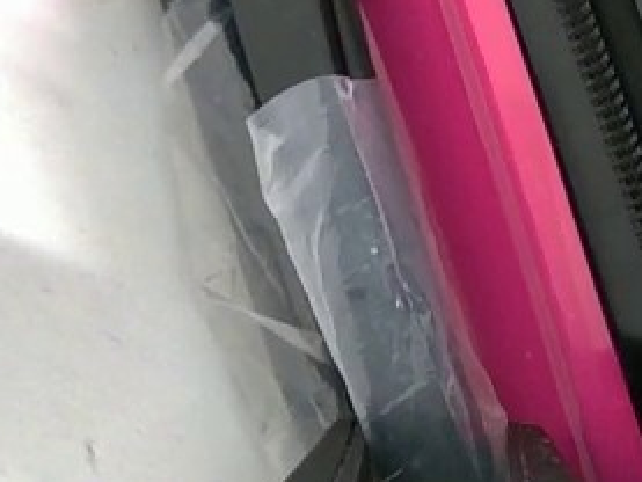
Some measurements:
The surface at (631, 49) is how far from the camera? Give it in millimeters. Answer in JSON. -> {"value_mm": 125}
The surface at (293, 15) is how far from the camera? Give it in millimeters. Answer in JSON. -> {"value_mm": 151}
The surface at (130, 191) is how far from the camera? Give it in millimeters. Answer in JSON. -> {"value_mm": 206}
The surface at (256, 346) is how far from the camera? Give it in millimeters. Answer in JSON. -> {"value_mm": 212}
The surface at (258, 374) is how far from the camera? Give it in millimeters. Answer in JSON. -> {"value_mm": 210}
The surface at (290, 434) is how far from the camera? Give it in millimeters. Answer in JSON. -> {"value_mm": 209}
